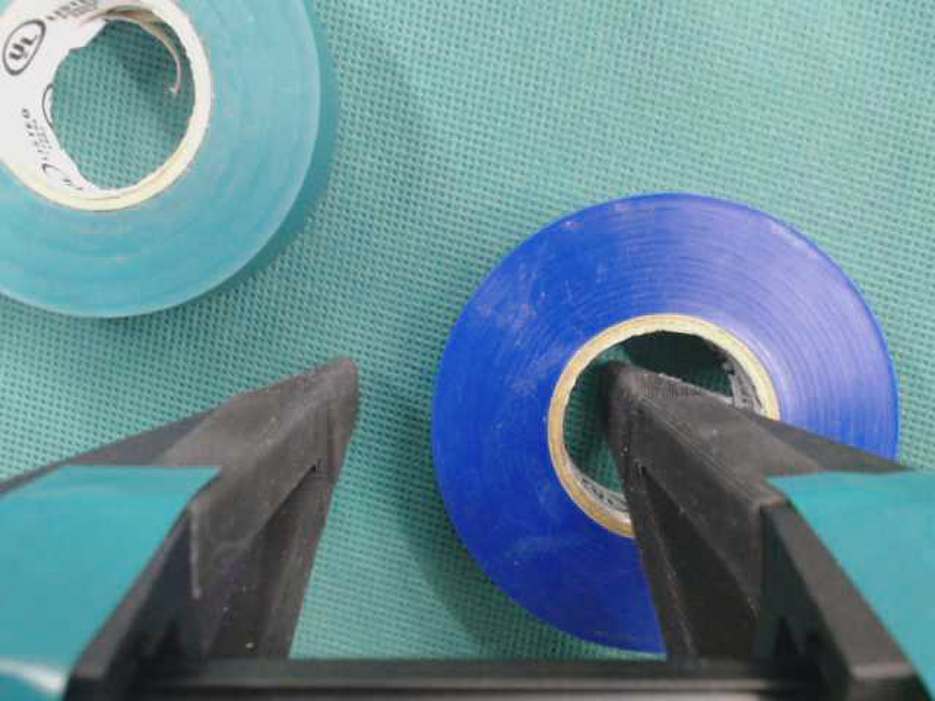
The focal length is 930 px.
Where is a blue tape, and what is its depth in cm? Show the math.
Pixel: (151, 256)
Edges: (35, 305), (322, 41)
Apparent size = √((322 − 35)² + (305 − 41)²) = 390 px
True size ≈ 6.3 cm
Distance = focal length × true size ÷ apparent size = 930 × 6.3 ÷ 390 = 15.0 cm
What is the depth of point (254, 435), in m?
0.117
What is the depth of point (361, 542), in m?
0.171
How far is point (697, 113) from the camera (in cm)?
16.1
